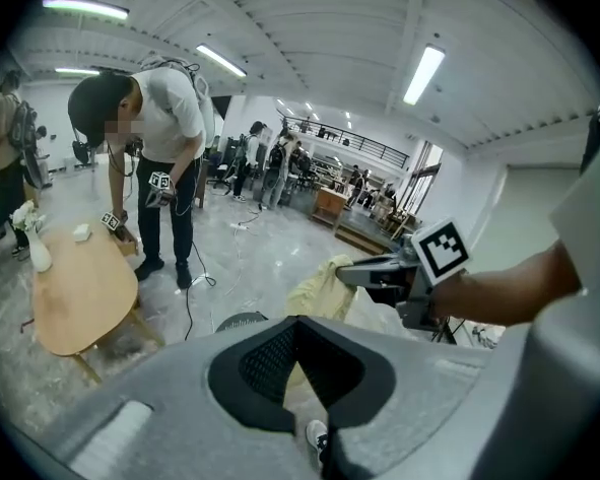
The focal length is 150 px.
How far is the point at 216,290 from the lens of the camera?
1088 mm

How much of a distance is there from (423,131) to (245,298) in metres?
4.061

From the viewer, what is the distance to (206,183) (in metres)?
3.286

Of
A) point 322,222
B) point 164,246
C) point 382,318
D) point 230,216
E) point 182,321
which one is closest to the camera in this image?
point 182,321

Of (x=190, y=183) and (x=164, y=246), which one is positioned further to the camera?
(x=164, y=246)

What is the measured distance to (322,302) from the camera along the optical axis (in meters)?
0.253

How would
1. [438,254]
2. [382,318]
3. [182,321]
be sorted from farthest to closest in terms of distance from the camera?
[382,318] > [182,321] > [438,254]

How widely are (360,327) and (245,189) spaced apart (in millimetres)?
3888

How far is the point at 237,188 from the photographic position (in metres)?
2.868

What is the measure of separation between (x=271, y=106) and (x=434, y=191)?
543.4 centimetres

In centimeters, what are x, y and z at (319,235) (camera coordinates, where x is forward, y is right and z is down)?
(277.3, 35.0, -7.5)

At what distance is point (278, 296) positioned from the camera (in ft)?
4.166

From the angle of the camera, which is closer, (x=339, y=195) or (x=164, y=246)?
(x=164, y=246)

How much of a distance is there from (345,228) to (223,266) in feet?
8.582

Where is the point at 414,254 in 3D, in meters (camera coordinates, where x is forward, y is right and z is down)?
(0.184, 0.159, 0.020)

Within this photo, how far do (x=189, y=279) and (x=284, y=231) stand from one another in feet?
5.220

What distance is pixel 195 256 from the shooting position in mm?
1297

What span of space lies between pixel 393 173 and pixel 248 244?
601.1cm

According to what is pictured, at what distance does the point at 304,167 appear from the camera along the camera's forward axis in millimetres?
4597

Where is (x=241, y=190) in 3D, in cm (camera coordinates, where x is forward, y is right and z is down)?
(292.7, -119.5, -101.3)

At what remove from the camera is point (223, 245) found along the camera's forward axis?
5.252ft

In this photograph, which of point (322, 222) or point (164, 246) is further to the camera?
point (322, 222)

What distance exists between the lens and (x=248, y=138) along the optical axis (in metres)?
2.421
